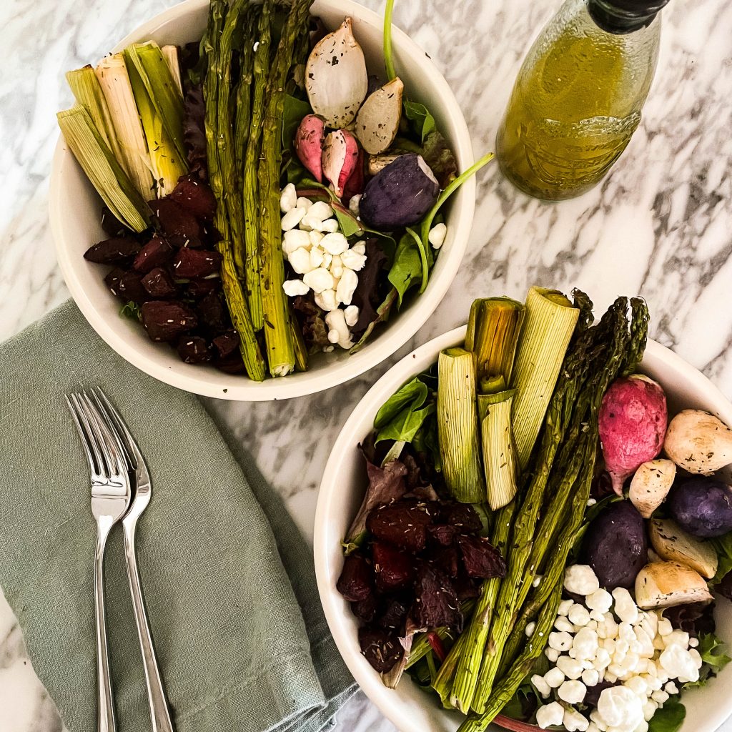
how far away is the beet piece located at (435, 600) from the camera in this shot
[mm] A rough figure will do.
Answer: 486 mm.
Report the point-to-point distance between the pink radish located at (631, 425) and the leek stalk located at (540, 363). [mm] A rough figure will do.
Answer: 54 mm.
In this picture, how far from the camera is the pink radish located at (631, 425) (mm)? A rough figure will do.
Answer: 502 mm.
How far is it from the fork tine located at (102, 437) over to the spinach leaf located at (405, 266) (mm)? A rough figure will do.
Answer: 190 mm.
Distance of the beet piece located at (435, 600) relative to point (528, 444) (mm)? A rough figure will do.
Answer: 97 mm.
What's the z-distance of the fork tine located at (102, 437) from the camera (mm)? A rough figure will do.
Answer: 556 mm.
